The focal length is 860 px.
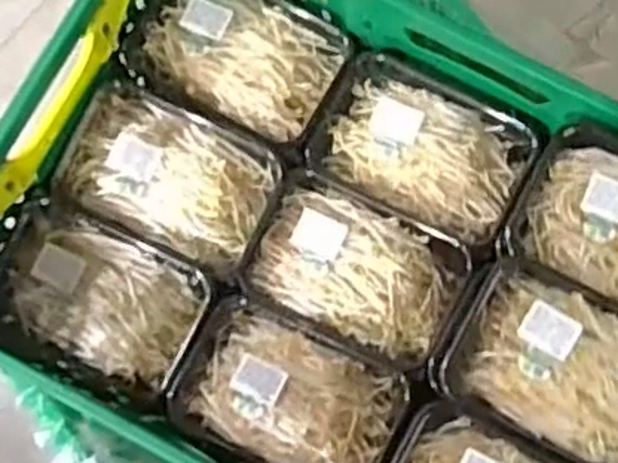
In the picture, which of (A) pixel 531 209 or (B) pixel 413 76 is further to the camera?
(B) pixel 413 76

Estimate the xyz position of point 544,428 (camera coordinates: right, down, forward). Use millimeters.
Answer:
(174, 146, 616)

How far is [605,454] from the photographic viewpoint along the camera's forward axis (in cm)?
61.2

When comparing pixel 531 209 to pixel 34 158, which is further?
pixel 34 158

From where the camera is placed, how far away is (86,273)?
2.392ft

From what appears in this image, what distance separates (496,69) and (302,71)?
179 mm

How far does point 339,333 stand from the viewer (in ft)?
2.365

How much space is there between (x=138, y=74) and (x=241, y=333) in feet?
0.829

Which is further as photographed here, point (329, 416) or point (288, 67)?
point (288, 67)

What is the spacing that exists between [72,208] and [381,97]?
0.941 feet

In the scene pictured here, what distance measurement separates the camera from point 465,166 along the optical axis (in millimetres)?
732

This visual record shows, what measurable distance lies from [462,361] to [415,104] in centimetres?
22.7

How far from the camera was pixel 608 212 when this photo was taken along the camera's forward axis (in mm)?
642

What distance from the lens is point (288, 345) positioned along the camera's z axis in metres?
0.714

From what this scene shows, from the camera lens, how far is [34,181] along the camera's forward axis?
29.31 inches

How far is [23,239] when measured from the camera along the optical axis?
763 mm

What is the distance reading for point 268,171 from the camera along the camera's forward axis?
766 millimetres

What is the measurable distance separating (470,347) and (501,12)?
1103 mm

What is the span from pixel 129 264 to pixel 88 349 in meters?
0.078

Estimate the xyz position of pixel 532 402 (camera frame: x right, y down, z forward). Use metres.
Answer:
(0.166, 0.127, 0.617)

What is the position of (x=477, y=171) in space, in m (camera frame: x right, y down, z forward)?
(0.146, -0.052, 0.735)
